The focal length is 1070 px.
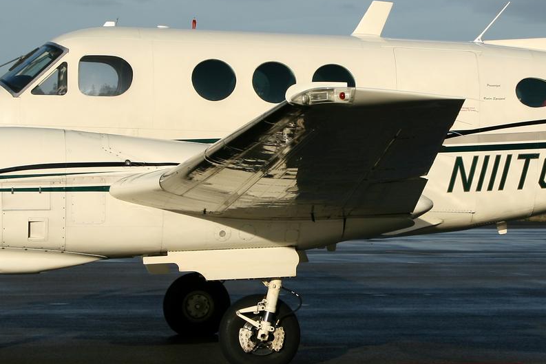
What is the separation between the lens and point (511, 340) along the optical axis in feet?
35.4

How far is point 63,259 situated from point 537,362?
169 inches

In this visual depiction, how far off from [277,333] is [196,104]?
2.38 m

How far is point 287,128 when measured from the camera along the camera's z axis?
7528 mm

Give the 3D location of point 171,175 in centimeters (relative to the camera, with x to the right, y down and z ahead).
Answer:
(-79, -6, 848)

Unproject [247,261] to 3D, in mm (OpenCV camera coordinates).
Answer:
(-215, 680, 9357)

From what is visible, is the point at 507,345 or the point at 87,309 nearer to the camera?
the point at 507,345

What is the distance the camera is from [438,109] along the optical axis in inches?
299

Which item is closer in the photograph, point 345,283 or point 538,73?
point 538,73

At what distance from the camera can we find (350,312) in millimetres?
12501

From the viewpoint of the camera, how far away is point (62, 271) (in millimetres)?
17490

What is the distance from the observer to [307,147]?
7980 millimetres

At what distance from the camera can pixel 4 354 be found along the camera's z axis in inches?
396

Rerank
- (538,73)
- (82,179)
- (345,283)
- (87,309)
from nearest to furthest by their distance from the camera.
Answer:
1. (82,179)
2. (538,73)
3. (87,309)
4. (345,283)

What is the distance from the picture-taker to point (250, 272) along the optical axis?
9.33 m

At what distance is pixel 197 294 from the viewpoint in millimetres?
11100

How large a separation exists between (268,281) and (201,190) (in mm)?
1178

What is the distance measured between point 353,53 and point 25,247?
145 inches

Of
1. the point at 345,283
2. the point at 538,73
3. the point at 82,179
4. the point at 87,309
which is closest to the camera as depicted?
the point at 82,179

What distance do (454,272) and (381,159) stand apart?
334 inches

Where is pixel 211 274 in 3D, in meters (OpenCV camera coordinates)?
(-0.53, 0.80, 9.36)

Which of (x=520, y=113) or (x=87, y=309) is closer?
(x=520, y=113)

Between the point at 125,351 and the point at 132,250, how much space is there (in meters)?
1.39
